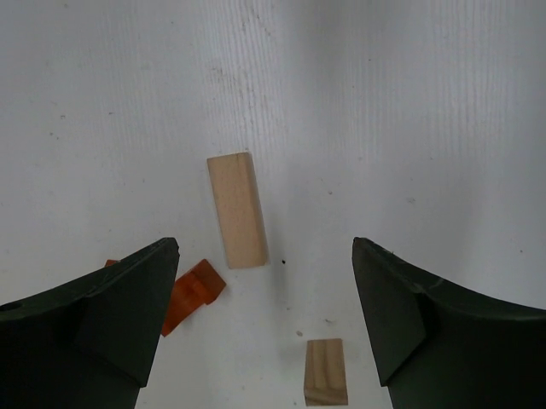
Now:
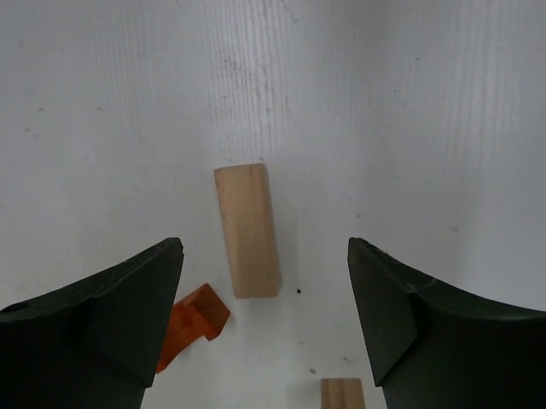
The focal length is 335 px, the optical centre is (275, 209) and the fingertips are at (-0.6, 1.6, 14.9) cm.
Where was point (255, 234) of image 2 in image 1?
[243, 212]
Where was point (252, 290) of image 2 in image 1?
[242, 261]
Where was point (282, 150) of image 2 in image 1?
[264, 140]
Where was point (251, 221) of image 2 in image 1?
[239, 201]
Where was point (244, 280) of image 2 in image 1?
[235, 253]
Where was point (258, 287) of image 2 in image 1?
[248, 258]
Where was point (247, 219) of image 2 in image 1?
[236, 199]
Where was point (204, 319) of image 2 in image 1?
[203, 286]
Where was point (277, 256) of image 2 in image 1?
[263, 231]
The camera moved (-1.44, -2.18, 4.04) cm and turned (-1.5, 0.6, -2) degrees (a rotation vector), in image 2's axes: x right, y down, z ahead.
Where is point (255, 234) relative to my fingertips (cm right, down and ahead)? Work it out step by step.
In image 1: (243, 212)
Lens distortion: small
With the camera's turn undone = (243, 212) rotated by (1.5, -0.6, 2) degrees = (240, 202)
Disparity in y = 202 - 234 = -32 px
Pixels from centre = 202 - 209 = -7 px
Depth = (focal length * move down - pixels from centre * move ahead) / disparity = (335 * (-2.18) - (-7) * 4.04) / (-32) = (-730.3 - (-28.28)) / (-32) = -702.02 / (-32) = 21.9 cm
Right of the camera = (x - centre x) * depth / focal length = (255 - 275) * 21.9 / 335 = -1.3 cm
Down from the camera = (y - centre y) * depth / focal length = (234 - 209) * 21.9 / 335 = 1.6 cm
From the fingertips = (right, down, depth) - fingertips = (-1.3, 1.6, 21.9) - (-0.6, 1.6, 14.9) = (-0.7, 0.0, 7.0) cm
Would the fingertips close on that exact spot? no
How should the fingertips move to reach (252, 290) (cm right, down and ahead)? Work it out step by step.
In image 1: (242, 261)
Lens distortion: small
With the camera's turn undone = (242, 261) rotated by (1.5, -0.6, 2) degrees = (237, 251)
Disparity in y = 251 - 290 = -39 px
Pixels from centre = 251 - 209 = 42 px
Depth = (focal length * move down - pixels from centre * move ahead) / disparity = (335 * (-2.18) - 42 * 4.04) / (-39) = (-730.3 - 169.68) / (-39) = -899.98 / (-39) = 23.1 cm
Right of the camera = (x - centre x) * depth / focal length = (252 - 275) * 23.1 / 335 = -1.6 cm
Down from the camera = (y - centre y) * depth / focal length = (290 - 209) * 23.1 / 335 = 5.6 cm
From the fingertips = (right, down, depth) - fingertips = (-1.6, 5.6, 23.1) - (-0.6, 1.6, 14.9) = (-1.0, 4.0, 8.2) cm
Would the fingertips close on that exact spot? no
